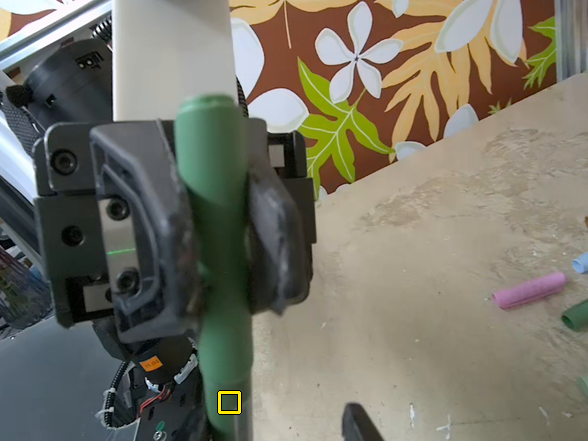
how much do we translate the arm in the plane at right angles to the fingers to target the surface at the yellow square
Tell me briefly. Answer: Go 0.9 cm to the left and 2.1 cm up.
